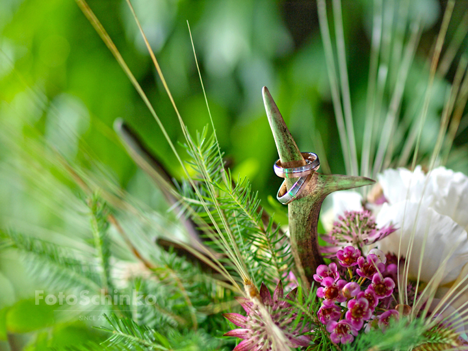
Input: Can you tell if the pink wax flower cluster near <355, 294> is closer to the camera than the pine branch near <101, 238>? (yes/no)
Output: yes
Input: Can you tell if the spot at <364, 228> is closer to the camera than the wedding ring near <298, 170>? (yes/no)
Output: no
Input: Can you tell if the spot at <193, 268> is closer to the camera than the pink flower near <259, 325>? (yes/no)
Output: no
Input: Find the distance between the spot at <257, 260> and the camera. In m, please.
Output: approx. 0.231 m
